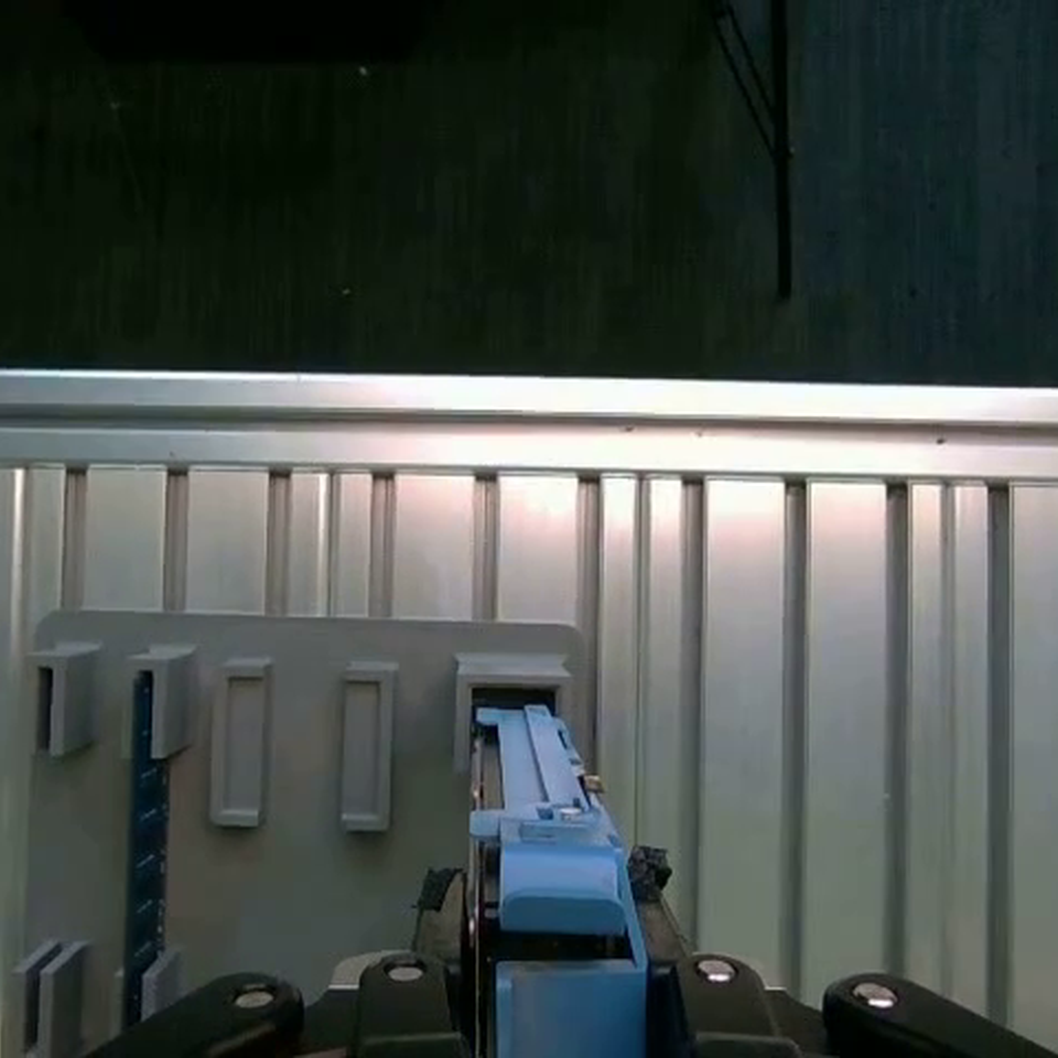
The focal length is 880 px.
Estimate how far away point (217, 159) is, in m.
1.144
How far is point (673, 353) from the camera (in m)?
1.150
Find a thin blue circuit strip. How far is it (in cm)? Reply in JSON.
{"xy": [146, 869], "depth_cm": 30.7}
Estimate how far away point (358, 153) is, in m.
1.147
